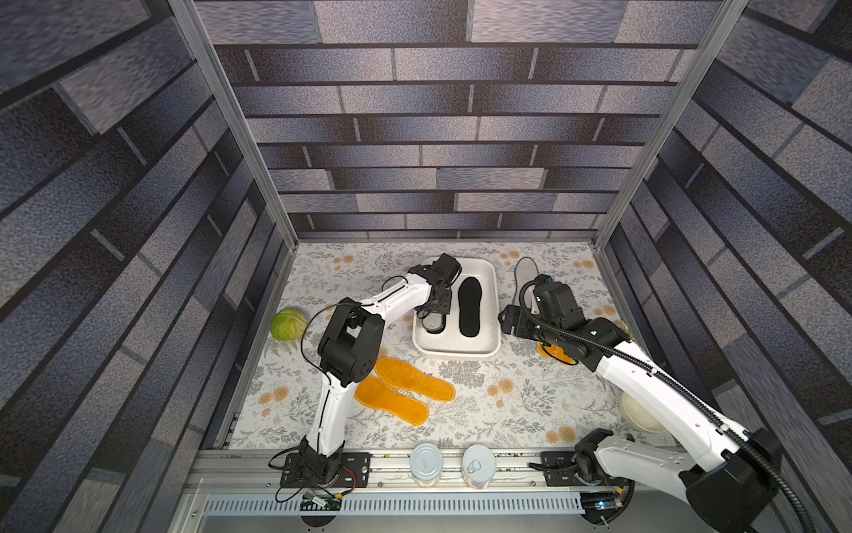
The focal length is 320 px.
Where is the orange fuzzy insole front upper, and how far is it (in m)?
(395, 373), 0.899 m
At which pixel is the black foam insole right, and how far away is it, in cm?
(470, 290), 108.0 cm
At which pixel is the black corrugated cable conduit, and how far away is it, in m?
(562, 338), 0.578 m
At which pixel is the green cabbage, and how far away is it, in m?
(289, 323), 0.917 m
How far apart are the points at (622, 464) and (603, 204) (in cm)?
86.6
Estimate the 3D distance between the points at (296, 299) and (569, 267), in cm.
95.6
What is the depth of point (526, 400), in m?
0.862
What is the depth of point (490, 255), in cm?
119.7
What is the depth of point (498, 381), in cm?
89.5
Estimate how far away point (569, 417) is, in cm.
83.5
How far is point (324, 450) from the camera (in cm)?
63.2
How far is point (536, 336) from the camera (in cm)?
67.9
